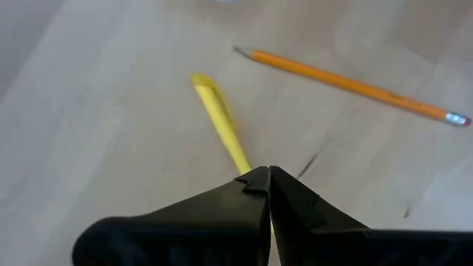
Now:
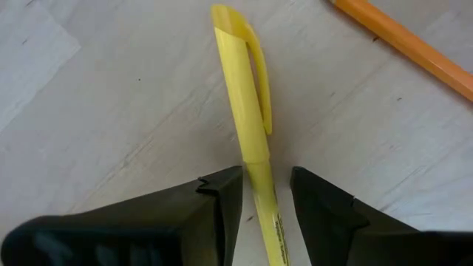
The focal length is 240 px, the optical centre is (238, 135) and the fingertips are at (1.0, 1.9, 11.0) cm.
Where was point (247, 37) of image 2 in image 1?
[211, 85]
